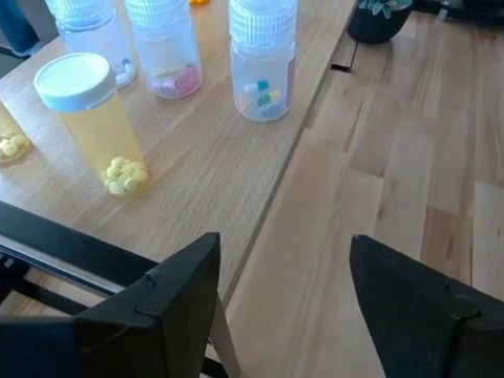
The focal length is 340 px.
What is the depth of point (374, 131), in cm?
39.5
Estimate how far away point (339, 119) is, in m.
0.408
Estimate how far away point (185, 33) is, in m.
0.177
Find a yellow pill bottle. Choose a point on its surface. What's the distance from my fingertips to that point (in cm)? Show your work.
Where the fingertips would meet: at (292, 251), depth ≈ 11.0 cm
Yellow pill bottle: at (75, 80), depth ≈ 11.8 cm
Forward = object depth - fingertip depth = 11.8 - 11.0 = 0.8 cm
Right of the fingertips ≈ -7.5 cm
Down from the fingertips ≈ -5.8 cm
Straight-line distance = sqrt(forward^2 + right^2 + down^2) = sqrt(0.8^2 + (-7.5)^2 + (-5.8)^2) = 9.5 cm
